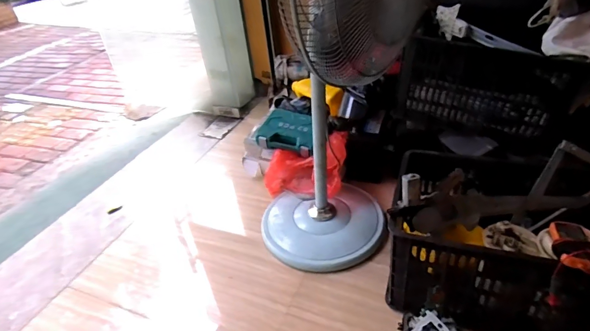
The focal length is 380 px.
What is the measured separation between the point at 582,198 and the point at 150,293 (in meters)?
1.202

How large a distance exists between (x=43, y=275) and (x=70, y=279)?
81mm

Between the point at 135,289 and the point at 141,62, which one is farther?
the point at 141,62

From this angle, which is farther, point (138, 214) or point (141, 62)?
point (141, 62)

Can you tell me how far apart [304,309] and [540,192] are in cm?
65.2

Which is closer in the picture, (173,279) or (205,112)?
(173,279)

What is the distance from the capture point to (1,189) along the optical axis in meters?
2.027

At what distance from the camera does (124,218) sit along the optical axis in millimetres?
1413

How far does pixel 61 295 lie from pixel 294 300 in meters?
0.730

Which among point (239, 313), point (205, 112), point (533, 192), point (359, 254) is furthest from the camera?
point (205, 112)

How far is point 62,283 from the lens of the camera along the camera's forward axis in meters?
1.210

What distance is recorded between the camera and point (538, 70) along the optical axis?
1.016 m

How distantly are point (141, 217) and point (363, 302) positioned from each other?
2.851 ft

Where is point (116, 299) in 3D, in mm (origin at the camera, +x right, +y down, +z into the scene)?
(-543, 408, 1148)

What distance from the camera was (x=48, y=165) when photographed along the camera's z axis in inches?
85.81

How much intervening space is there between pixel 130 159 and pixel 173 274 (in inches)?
28.99

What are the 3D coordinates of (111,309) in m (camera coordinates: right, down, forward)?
(-0.546, 0.430, 1.120)

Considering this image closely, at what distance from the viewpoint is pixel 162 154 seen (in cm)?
185.5

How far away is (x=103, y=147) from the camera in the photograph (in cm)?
219.7

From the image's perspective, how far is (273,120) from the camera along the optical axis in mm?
1484

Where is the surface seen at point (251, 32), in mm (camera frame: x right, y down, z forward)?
(-228, -688, 1948)

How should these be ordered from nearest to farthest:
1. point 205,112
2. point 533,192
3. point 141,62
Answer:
point 533,192 → point 205,112 → point 141,62

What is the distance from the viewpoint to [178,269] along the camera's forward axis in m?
1.229
